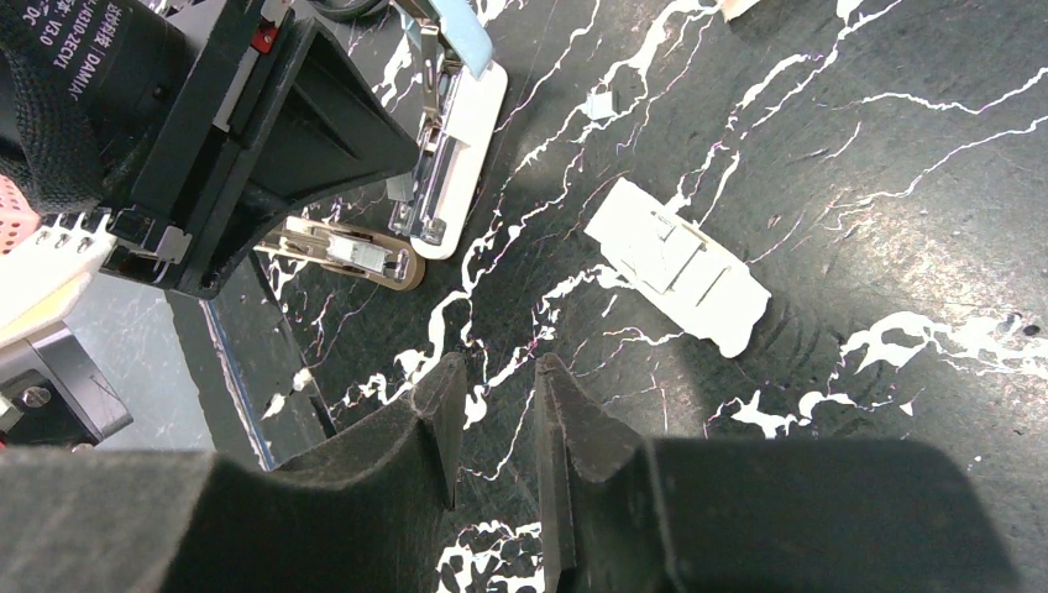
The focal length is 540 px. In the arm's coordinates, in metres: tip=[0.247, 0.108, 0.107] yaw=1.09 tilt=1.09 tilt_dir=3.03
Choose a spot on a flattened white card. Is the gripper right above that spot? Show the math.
Flattened white card: pixel (677, 267)
Going straight down, the gripper lands at: (631, 361)
Error right in the picture ≈ 0.024 m
Error up in the picture ≈ 0.038 m
Picture right, in the arm's axes = (cos(yaw), sin(yaw)) = (cos(1.09), sin(1.09)) = (0.462, 0.887)
Picture up, in the arm's axes = (-sin(yaw), cos(yaw)) = (-0.887, 0.462)
Move = error right × picture right + error up × picture up = 0.024 × (0.462, 0.887) + 0.038 × (-0.887, 0.462) = (-0.023, 0.039) m
Target = tip + move = (0.247, 0.108) + (-0.023, 0.039) = (0.224, 0.147) m
Length of the move = √((-0.023)² + 0.039²) = 0.045 m
Lined up (within 0.02 m)? 0.045 ≥ 0.02, so no
